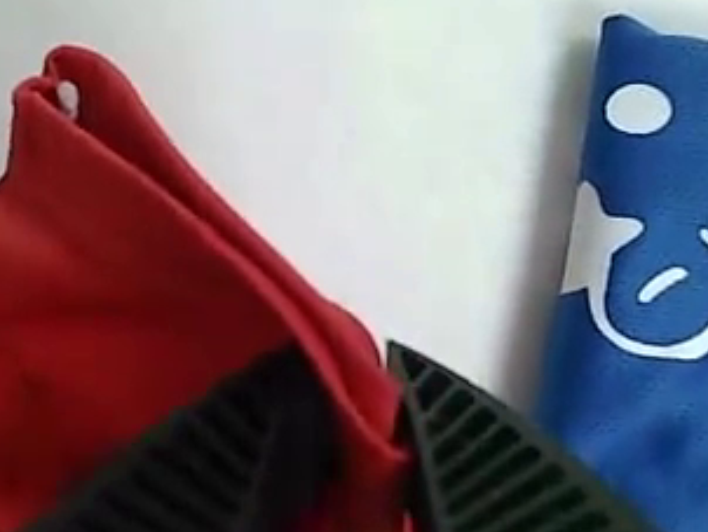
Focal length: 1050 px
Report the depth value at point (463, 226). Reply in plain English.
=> Relative to the camera, point (463, 226) sits at a depth of 8.4 inches.
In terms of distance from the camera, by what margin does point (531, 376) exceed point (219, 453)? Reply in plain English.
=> Subtracting the depth of point (219, 453) from that of point (531, 376) gives 4.1 inches.
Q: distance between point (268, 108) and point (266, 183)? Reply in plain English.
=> The distance separating point (268, 108) and point (266, 183) is roughly 0.6 inches.
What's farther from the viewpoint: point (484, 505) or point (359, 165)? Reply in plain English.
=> Of point (484, 505) and point (359, 165), the one sitting further away is point (359, 165).
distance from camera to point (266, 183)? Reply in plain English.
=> The estimated depth of point (266, 183) from the camera is 8.4 inches.
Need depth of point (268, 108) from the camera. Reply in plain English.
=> Measured from the camera, point (268, 108) is 8.3 inches away.
